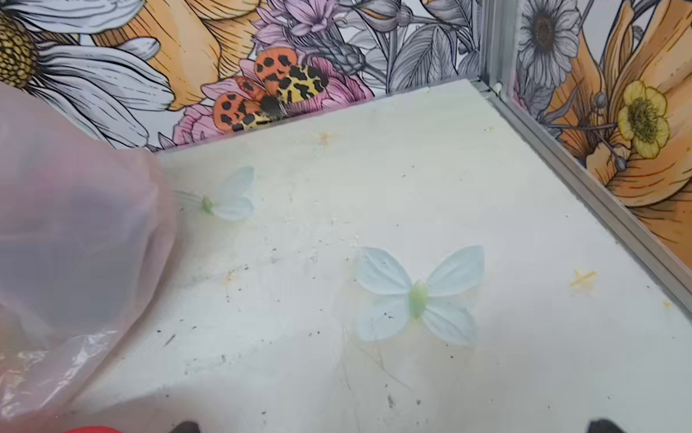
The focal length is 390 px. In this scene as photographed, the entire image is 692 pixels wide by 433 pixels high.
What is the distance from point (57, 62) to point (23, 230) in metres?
0.283

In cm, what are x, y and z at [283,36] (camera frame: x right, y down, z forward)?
(-7.1, -20.0, 47.8)

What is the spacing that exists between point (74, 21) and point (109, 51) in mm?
36

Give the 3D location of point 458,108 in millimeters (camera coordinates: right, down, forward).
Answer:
(138, -120, 453)

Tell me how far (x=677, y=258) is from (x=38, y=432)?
50.6 centimetres

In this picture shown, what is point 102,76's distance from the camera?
47.4cm

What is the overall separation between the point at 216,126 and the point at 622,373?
19.79 inches

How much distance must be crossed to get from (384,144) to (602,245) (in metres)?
0.237

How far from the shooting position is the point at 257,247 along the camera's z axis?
14.11 inches

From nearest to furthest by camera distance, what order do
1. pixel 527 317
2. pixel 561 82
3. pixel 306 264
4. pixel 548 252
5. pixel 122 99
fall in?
pixel 527 317
pixel 548 252
pixel 306 264
pixel 561 82
pixel 122 99

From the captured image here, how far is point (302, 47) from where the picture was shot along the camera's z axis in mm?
489

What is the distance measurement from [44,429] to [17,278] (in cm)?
10.3

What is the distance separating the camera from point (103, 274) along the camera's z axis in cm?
28.2

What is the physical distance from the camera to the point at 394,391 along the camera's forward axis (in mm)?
245

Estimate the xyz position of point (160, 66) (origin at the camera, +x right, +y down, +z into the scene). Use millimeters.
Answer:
(-207, -160, 478)

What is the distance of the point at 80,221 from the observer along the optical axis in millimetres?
279

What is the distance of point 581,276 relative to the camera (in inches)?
10.66

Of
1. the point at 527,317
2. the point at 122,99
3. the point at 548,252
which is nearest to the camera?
the point at 527,317

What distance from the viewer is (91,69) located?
1.534ft

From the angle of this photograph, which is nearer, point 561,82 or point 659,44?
point 659,44

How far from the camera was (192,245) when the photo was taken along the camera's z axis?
37.8 cm

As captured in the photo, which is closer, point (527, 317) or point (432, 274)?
point (527, 317)

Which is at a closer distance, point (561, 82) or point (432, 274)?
point (432, 274)
